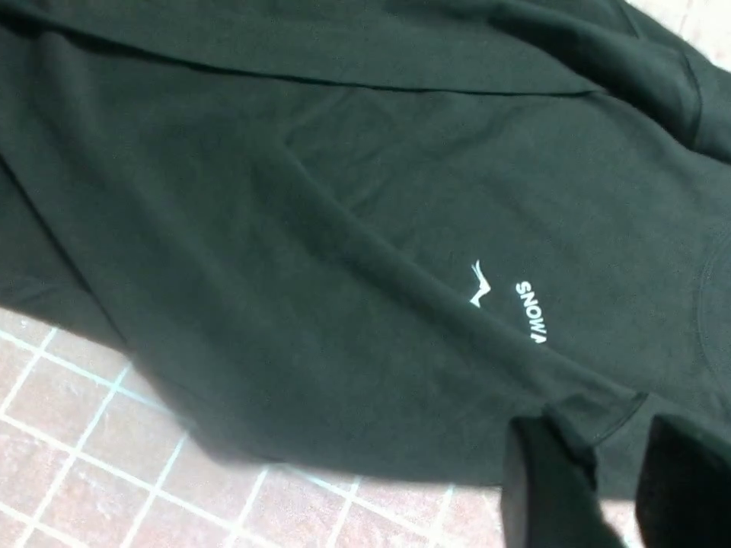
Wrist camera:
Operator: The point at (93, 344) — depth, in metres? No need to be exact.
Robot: 0.40 metres.
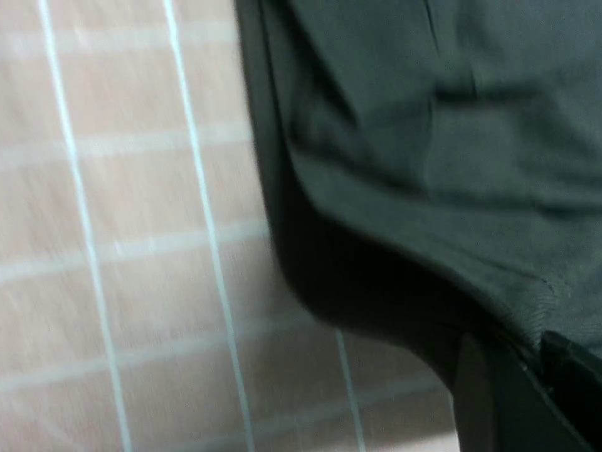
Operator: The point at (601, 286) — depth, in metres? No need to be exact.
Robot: 0.27 metres.
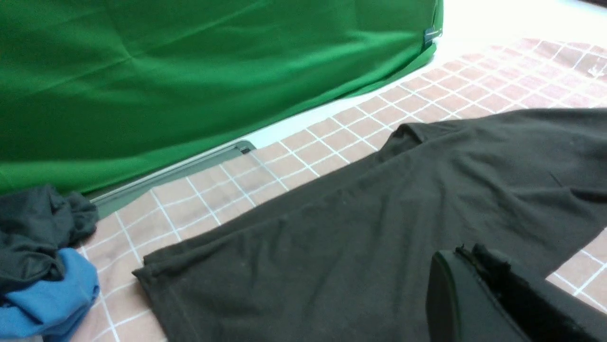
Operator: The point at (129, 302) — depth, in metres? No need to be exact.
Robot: 0.44 metres.
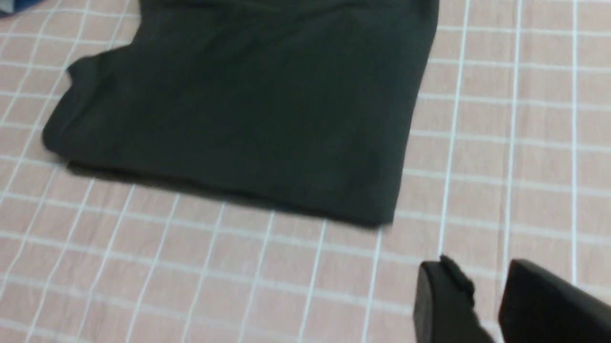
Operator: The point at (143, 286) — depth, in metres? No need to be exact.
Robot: 0.38 metres.
